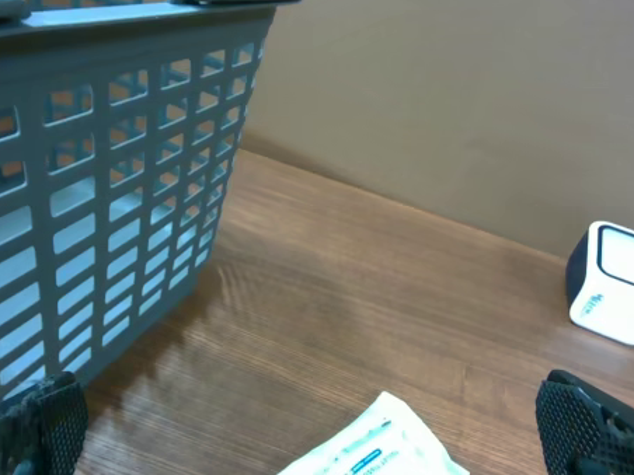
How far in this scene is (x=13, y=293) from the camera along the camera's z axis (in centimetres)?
20.6

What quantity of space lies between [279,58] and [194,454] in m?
0.52

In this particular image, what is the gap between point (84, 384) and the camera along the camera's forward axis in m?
0.32

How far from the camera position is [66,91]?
0.594 feet

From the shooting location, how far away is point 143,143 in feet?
0.80

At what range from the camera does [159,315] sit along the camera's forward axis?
385 millimetres

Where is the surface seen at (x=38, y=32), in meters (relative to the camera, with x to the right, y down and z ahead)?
(-0.095, -0.070, 0.152)

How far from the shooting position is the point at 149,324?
14.71 inches

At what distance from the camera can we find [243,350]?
15.74 inches

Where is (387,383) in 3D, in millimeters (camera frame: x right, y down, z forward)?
(63, 130, 405)

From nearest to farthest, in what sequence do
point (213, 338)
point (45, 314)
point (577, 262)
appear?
point (45, 314)
point (213, 338)
point (577, 262)

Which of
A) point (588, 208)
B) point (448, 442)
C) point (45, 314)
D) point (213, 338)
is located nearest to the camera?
point (45, 314)

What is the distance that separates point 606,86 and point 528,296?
0.869 feet

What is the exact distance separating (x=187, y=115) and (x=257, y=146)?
45.6 centimetres

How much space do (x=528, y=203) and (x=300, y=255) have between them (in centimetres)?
33.7

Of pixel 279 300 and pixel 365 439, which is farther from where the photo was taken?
pixel 279 300

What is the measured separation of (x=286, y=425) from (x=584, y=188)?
0.50 m

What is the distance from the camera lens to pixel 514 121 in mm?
584

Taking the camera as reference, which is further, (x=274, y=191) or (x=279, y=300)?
(x=274, y=191)

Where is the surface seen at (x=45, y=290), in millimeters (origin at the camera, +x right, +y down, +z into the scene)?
(-136, 27, 226)

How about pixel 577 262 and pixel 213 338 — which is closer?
pixel 213 338

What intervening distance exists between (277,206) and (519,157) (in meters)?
0.33

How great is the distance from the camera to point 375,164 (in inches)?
26.53
